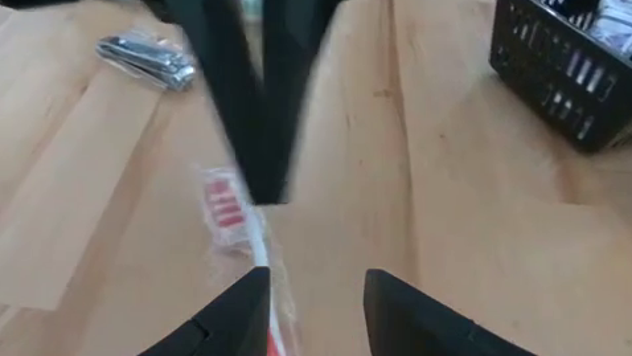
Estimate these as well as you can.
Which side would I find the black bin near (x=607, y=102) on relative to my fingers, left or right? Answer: Should be right.
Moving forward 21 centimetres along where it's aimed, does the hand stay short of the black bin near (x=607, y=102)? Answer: No.
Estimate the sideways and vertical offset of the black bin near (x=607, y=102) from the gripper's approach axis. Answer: Go 13.4 centimetres to the right and 3.4 centimetres up.
